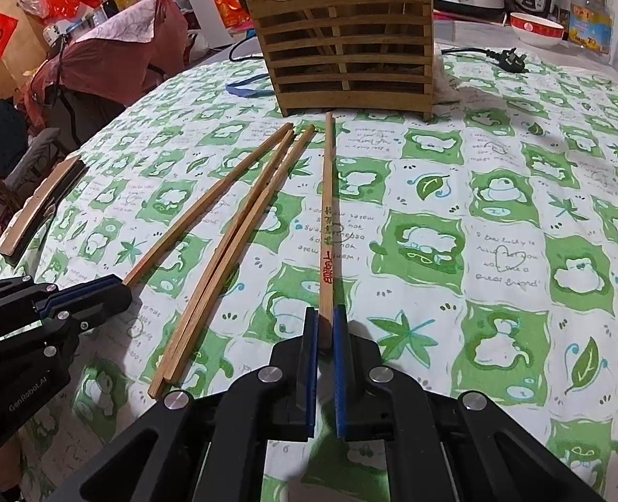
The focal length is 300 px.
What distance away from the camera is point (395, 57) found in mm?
186

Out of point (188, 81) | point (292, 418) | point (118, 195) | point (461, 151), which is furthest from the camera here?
point (188, 81)

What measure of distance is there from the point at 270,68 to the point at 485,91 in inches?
8.34

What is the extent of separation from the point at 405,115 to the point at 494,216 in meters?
0.128

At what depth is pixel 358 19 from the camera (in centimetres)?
17.1

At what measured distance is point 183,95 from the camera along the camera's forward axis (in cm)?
39.4

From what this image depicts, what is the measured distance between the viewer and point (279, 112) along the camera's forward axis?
0.273 meters

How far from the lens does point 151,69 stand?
4.837ft

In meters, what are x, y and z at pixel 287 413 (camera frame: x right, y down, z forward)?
(-0.006, 0.042, 0.069)

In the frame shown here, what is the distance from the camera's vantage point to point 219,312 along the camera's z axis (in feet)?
0.479

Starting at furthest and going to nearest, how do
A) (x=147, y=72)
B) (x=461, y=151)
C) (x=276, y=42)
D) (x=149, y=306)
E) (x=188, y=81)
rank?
(x=147, y=72) → (x=188, y=81) → (x=276, y=42) → (x=461, y=151) → (x=149, y=306)

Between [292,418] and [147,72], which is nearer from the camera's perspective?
[292,418]

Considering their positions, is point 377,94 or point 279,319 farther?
point 377,94

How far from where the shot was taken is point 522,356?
0.319 feet

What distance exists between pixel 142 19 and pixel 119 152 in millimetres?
1608

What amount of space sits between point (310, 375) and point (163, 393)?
0.089m

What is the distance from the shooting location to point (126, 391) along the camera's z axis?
4.91 inches

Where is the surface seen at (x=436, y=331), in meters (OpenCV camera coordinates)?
(0.054, 0.035, 0.116)

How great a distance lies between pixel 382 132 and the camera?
0.707ft

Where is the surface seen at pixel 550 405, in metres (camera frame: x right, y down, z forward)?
(0.096, 0.065, 0.080)

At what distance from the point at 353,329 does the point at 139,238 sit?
165 millimetres

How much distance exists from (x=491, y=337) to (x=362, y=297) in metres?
0.062
